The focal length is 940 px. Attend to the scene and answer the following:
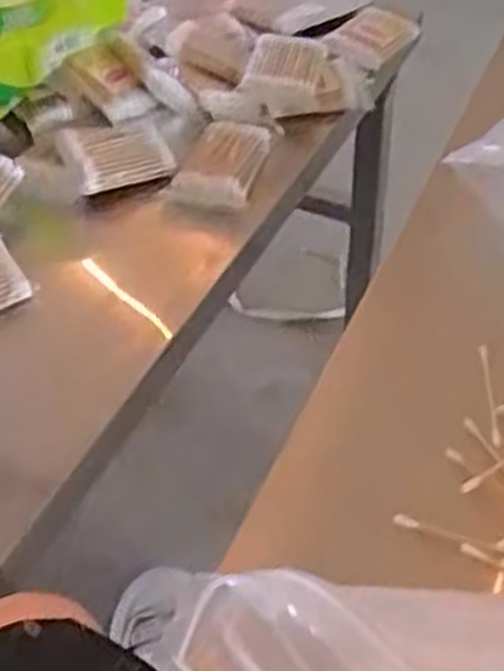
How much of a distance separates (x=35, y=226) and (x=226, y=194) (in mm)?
140

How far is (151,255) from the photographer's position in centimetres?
66.7

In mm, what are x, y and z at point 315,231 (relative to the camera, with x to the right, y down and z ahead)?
(91, -152, 1348)

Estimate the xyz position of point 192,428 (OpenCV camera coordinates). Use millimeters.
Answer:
(-74, 115, 1177)

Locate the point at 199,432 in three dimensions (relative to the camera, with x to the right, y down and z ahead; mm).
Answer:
(-65, 120, 1179)

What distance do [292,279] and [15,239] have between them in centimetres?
74.6

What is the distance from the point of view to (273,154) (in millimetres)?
742

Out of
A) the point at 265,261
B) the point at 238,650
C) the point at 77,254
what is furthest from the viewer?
the point at 265,261

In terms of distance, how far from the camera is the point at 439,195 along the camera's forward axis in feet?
2.273

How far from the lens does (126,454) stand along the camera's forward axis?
45.61 inches

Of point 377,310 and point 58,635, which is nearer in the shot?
point 58,635

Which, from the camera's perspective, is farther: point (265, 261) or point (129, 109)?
point (265, 261)

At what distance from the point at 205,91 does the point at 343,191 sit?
470 mm

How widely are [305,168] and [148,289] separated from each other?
0.491ft

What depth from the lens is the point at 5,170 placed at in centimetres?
64.9

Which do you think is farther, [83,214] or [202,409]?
[202,409]

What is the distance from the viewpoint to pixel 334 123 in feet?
2.465

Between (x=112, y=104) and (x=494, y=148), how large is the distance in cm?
28.3

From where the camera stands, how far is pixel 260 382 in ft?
3.907

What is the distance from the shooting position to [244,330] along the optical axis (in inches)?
50.53

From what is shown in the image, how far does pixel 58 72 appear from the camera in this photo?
69.4 centimetres

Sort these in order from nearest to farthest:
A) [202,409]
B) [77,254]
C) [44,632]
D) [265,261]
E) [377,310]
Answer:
[44,632]
[77,254]
[377,310]
[202,409]
[265,261]

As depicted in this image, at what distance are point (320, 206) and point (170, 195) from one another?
0.414m
